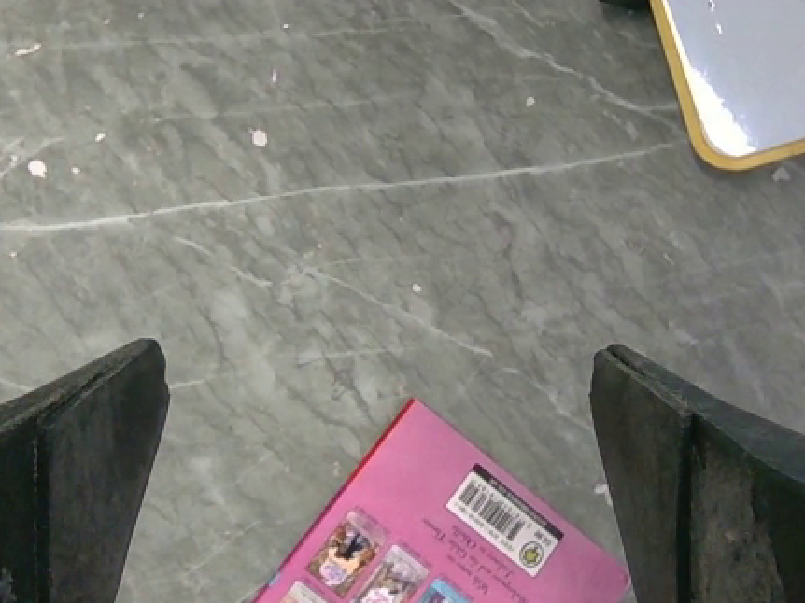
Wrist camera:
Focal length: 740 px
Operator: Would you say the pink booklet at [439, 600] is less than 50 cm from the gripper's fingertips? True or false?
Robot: true
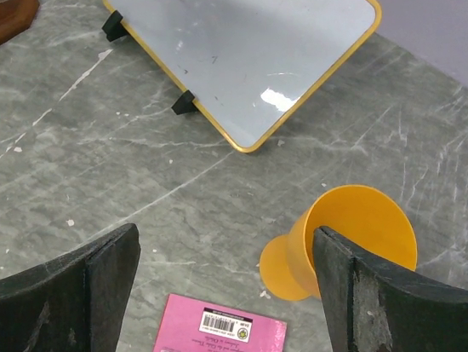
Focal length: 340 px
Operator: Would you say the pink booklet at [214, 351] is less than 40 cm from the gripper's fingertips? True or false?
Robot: true
